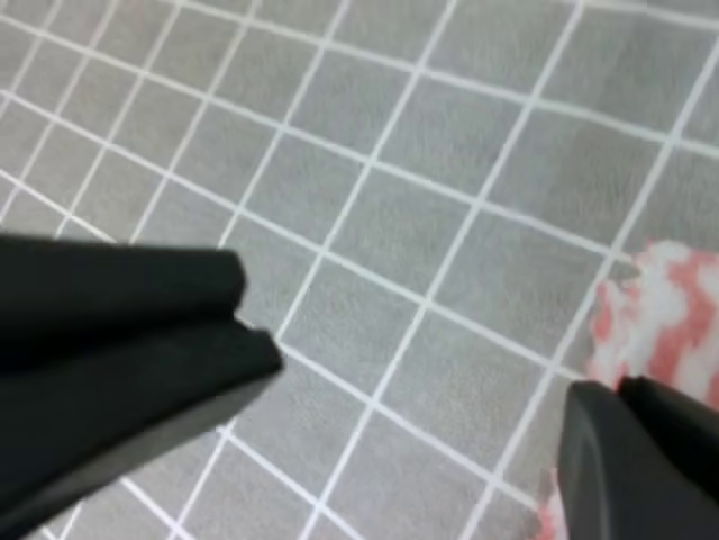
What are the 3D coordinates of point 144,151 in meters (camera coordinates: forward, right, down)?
(0.306, -0.090, -0.061)

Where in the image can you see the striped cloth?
[663, 316]

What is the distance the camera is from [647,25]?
210 millimetres

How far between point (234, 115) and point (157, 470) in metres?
0.145

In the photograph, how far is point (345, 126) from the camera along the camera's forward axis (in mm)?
256

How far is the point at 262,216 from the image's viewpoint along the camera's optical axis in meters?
0.267

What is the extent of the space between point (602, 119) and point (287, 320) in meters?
0.124

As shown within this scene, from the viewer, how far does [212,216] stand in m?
0.279

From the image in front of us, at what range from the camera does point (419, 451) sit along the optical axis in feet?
0.700

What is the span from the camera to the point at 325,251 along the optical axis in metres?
0.249

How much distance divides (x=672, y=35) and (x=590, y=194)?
5.3 cm

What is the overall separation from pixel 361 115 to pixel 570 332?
4.37 inches

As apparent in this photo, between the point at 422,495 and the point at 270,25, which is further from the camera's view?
the point at 270,25

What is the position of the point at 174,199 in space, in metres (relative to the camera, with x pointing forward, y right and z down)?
(0.292, -0.073, -0.038)

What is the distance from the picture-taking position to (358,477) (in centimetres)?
22.1

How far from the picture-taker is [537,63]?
225 mm

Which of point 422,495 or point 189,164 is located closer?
point 422,495
